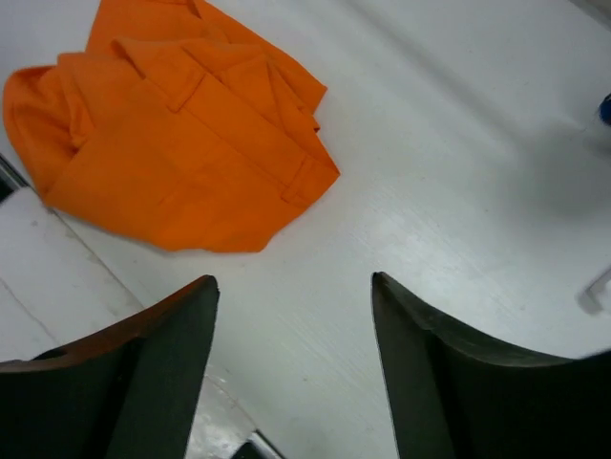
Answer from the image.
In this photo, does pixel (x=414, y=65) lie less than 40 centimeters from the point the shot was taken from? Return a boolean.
False
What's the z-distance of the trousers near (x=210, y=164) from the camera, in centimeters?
39.0
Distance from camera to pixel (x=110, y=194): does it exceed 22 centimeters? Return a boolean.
True
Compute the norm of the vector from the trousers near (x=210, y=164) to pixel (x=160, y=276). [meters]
0.151
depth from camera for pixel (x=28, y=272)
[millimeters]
442
